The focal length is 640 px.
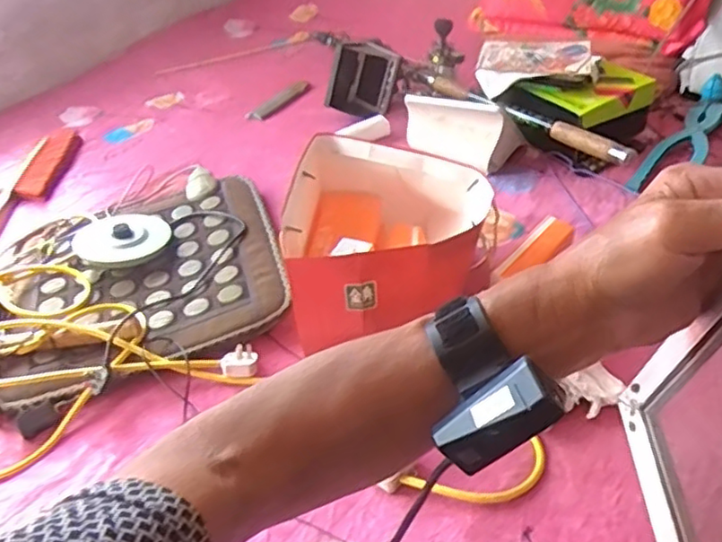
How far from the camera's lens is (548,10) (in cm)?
143.5

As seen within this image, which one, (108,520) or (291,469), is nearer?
(108,520)

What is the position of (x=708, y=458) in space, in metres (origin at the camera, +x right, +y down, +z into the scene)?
(0.399, 0.216, 0.718)

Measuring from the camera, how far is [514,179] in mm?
1202

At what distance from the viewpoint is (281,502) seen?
1.215 ft

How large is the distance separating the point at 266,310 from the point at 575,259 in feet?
2.152

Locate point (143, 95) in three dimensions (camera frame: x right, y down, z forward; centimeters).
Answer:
(-58.8, -47.4, 176.5)

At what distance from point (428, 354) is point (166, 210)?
94.0 centimetres

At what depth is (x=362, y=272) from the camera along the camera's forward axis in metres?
0.781

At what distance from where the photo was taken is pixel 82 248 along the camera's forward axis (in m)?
1.119

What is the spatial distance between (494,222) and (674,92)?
656 mm

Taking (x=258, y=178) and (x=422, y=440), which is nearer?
(x=422, y=440)

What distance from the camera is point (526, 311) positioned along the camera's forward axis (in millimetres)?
345

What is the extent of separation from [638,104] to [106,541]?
1.198 m

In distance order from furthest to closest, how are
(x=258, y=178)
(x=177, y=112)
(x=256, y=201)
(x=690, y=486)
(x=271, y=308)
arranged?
(x=177, y=112) → (x=258, y=178) → (x=256, y=201) → (x=271, y=308) → (x=690, y=486)

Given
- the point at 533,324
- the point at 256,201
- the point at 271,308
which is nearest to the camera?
the point at 533,324

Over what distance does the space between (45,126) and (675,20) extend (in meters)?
1.505

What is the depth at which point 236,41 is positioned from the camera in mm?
1921

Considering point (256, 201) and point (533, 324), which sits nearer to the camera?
point (533, 324)

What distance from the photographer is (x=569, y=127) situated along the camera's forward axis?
3.672ft

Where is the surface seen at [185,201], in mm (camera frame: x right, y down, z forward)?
(-329, -131, 1221)

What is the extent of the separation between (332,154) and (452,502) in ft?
1.739

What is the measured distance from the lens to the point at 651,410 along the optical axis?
0.410 metres
